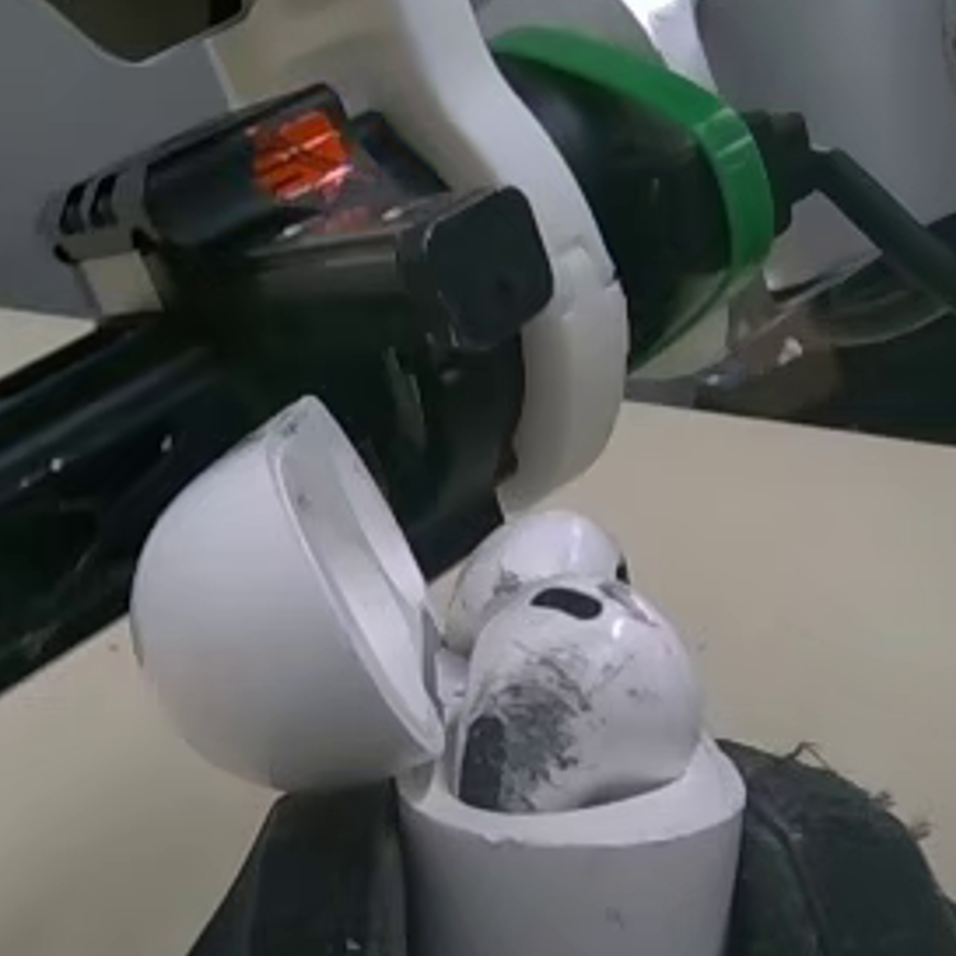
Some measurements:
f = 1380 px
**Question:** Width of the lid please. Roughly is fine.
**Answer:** ~2 centimeters.

